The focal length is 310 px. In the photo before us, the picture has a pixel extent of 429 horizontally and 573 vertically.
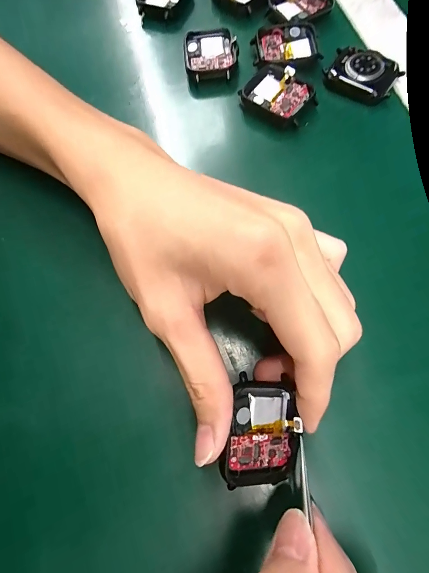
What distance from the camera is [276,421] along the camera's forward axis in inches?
5.65

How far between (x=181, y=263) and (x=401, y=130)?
207 millimetres

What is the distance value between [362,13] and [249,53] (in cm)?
10.3

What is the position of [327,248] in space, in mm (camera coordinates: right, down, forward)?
(57, -19, 157)

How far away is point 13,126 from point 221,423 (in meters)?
0.18

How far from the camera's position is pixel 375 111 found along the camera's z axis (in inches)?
8.51

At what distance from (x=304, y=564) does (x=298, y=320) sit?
85mm

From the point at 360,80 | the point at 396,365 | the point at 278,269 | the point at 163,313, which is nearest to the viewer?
the point at 278,269

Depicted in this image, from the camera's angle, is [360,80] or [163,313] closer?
[163,313]

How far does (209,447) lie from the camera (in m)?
0.12

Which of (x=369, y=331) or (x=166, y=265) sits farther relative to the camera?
(x=369, y=331)

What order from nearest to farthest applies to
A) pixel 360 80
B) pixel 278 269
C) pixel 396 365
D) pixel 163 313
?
1. pixel 278 269
2. pixel 163 313
3. pixel 360 80
4. pixel 396 365

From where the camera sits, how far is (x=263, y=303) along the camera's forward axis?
0.365 feet

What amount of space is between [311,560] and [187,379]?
77 mm

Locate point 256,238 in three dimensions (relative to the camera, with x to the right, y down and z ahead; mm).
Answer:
(14, -16, 105)

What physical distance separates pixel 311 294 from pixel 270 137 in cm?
14.5

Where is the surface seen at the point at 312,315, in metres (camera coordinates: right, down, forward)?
(0.036, 0.011, 0.114)

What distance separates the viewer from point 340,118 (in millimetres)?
217

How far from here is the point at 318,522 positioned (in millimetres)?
122

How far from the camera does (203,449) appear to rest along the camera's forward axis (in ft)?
0.41

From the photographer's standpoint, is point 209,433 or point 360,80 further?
point 360,80

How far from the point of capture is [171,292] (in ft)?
0.42

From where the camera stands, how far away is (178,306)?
12.8 centimetres
